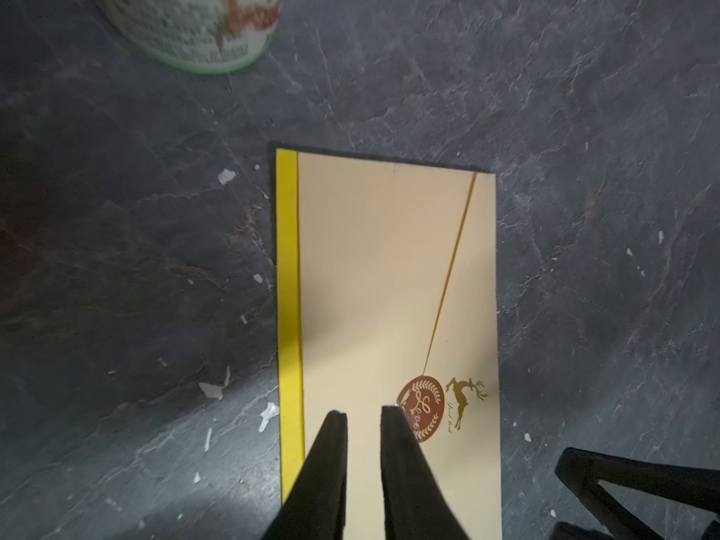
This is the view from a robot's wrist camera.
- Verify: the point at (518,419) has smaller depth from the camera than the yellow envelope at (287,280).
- no
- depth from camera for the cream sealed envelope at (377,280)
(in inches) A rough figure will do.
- That's 5 inches.
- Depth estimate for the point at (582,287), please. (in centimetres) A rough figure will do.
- Looks like 20 centimetres.
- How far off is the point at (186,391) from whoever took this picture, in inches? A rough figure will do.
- Estimated at 4 inches.
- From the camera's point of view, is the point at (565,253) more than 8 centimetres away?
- yes
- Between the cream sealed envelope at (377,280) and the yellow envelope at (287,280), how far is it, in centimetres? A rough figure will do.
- 4 centimetres
